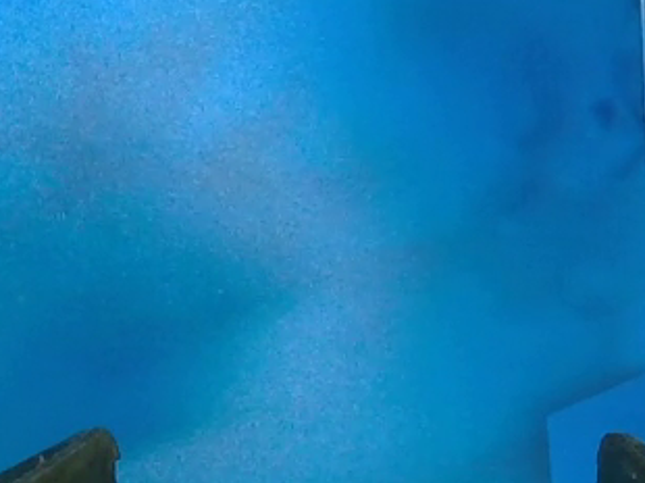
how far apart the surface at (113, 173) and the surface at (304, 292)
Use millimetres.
The surface at (304, 292) lies at a distance from the surface at (113, 173) of about 58 millimetres.
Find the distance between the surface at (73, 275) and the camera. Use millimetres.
The surface at (73, 275) appears at a camera distance of 205 millimetres.
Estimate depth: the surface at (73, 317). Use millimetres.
In this image, the depth of the surface at (73, 317) is roughly 206 millimetres.
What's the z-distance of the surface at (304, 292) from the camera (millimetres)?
The scene depth at the surface at (304, 292) is 224 millimetres.
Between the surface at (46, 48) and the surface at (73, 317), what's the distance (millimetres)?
The surface at (46, 48) and the surface at (73, 317) sit about 63 millimetres from each other.
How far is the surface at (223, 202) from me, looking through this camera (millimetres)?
Looking through the camera, the surface at (223, 202) is about 215 millimetres away.
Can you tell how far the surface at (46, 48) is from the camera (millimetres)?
Measured from the camera, the surface at (46, 48) is 198 millimetres away.
